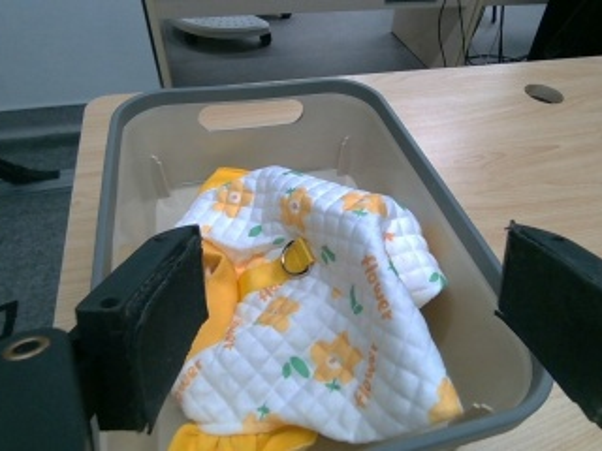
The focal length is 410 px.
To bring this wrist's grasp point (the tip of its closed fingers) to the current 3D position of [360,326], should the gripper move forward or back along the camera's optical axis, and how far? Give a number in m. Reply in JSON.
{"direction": "forward", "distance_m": 0.094}

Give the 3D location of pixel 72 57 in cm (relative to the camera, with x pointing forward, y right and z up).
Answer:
(124.3, -69.0, 50.9)

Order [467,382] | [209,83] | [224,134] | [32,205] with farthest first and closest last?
[209,83] → [32,205] → [224,134] → [467,382]

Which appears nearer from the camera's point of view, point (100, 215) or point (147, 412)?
point (147, 412)

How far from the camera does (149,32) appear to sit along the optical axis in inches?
48.89

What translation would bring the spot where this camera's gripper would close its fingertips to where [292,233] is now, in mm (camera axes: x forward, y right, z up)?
(146, -17, 2)

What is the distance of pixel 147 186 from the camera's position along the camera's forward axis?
0.320 meters

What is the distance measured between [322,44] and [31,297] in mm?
1524

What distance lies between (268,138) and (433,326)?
0.647ft

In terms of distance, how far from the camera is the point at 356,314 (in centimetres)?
21.2

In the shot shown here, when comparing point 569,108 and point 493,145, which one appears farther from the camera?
point 569,108

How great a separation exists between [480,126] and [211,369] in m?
0.392

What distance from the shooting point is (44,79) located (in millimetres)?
1262

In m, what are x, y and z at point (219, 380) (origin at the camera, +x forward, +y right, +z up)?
(0.208, -0.041, -0.079)

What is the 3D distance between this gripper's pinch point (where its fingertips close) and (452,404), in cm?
9.9

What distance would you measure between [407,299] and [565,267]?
4.45 inches

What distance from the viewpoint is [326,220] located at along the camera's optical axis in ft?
0.748

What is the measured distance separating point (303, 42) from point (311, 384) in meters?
1.882

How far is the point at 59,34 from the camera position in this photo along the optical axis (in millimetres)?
1188

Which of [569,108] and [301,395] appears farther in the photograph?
[569,108]

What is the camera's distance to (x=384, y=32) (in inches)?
77.57

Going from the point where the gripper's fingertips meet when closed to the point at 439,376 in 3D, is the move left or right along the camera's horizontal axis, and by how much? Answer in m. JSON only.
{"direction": "right", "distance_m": 0.046}

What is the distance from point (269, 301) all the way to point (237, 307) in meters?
0.022

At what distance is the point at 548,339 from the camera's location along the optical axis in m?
0.081

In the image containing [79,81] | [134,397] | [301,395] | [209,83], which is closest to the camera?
[134,397]

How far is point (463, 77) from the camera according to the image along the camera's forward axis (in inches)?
20.81

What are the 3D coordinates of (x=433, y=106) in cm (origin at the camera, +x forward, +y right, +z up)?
(47.6, 15.6, 14.1)
